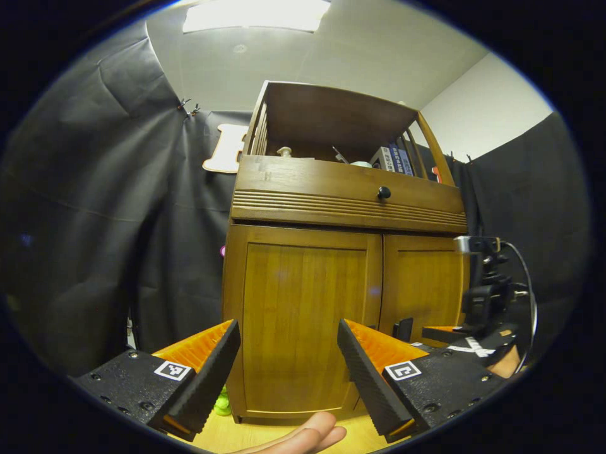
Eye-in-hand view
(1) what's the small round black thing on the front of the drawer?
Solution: It's the drawer's knob.
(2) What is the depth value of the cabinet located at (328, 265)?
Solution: ~315 mm
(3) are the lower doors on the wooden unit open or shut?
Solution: The lower doors are shut.
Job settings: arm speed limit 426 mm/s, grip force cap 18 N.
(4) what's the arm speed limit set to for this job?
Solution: The arm speed limit is 426 mm/s.
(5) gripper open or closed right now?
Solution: It's open.
